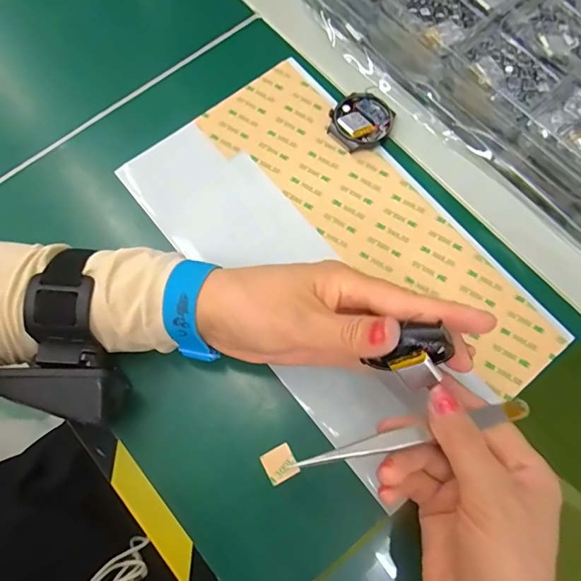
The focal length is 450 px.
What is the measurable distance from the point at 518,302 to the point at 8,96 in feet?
1.86

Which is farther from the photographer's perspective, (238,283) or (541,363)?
(541,363)

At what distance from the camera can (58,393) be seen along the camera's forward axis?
24.9 cm

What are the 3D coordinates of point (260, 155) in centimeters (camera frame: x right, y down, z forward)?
(-2.3, -10.2, 34.1)

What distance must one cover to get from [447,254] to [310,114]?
151 mm

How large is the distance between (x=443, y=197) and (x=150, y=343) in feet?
0.82

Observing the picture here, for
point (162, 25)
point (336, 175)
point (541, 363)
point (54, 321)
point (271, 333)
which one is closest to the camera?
point (271, 333)

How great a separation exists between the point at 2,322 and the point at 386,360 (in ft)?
0.69

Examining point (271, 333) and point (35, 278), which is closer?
point (271, 333)

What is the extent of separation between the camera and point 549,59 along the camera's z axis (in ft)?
1.07

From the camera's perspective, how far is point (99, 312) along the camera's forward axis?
241 millimetres

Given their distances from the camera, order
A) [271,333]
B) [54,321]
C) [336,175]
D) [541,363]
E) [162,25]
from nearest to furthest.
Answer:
[271,333]
[54,321]
[541,363]
[336,175]
[162,25]

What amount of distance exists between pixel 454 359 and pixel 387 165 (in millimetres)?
168

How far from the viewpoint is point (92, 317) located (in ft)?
0.79

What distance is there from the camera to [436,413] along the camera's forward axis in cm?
22.4

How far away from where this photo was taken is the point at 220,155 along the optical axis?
0.34 m

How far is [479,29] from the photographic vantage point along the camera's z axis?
32.9 cm

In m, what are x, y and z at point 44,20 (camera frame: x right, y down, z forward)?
(-0.257, -0.283, 0.472)

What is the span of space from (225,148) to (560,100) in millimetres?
241

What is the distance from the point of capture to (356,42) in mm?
368

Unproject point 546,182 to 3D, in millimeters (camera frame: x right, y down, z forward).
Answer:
(183, -78, 323)

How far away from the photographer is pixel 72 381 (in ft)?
0.82

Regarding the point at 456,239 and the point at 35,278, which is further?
the point at 456,239
